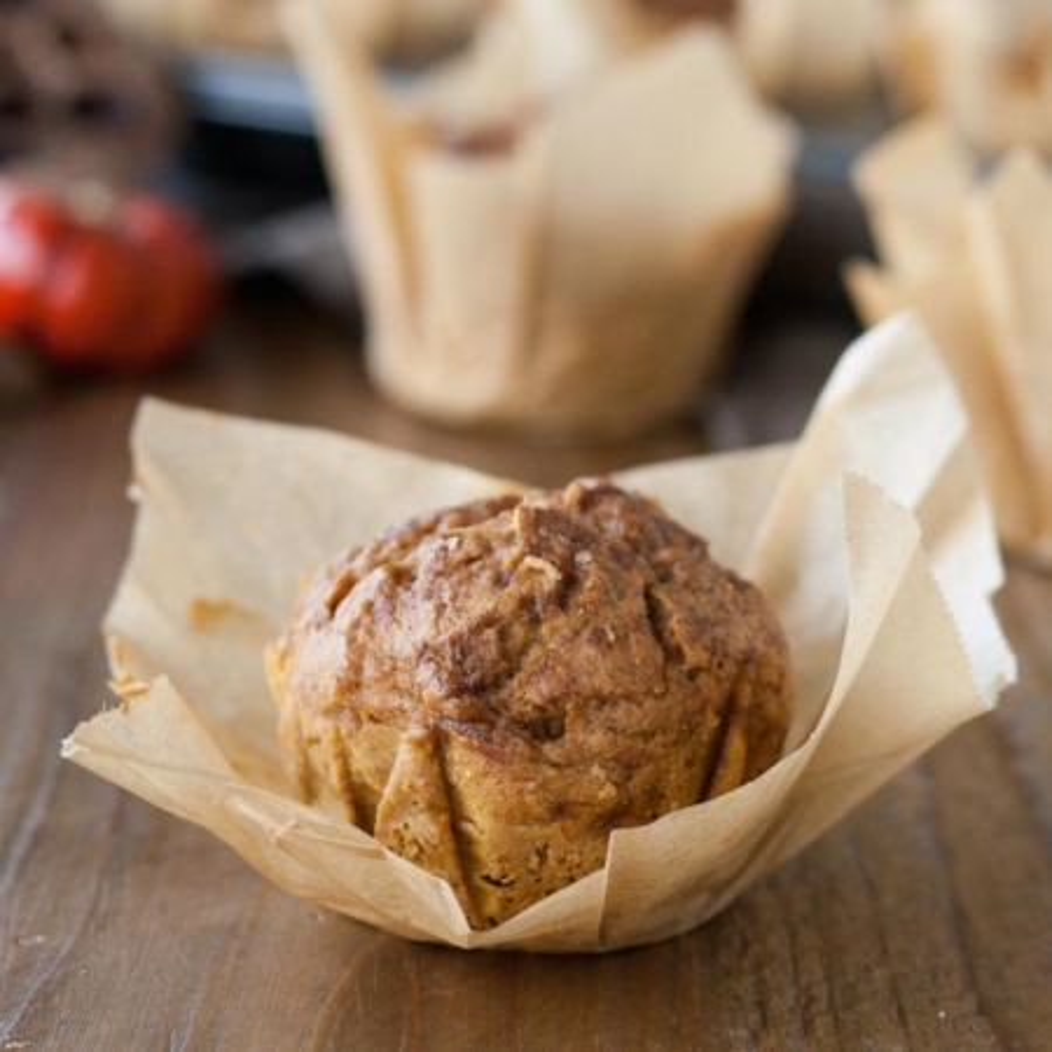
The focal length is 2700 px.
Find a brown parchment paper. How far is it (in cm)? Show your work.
Pixel: (765, 515)
Opposite edges: (64, 746), (997, 585)
Apparent size = √((997 - 64)² + (746 - 585)²) = 947 px
Physical size ≈ 13.2 cm
Distance from the camera = focal length × physical size / apparent size = 2700 × 13.2 / 947 = 37.6 cm
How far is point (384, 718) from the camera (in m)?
0.34
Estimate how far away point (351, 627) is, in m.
0.35
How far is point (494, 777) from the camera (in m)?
0.33
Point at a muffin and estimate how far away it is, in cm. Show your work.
Pixel: (524, 686)
Opposite edges: (281, 723), (786, 648)
Apparent size = √((786 - 281)² + (723 - 648)²) = 511 px
Physical size ≈ 6.4 cm
Distance from the camera = focal length × physical size / apparent size = 2700 × 6.4 / 511 = 33.8 cm
